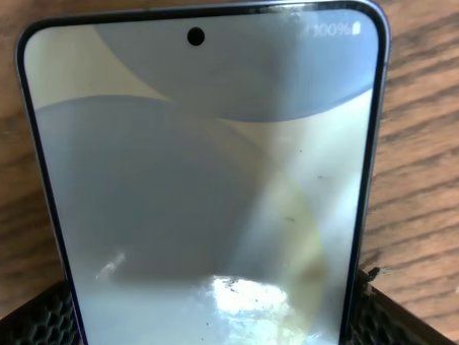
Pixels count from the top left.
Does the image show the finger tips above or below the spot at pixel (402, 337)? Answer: above
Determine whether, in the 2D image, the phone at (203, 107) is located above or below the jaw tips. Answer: above
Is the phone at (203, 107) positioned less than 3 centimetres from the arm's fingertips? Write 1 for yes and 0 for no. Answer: 0
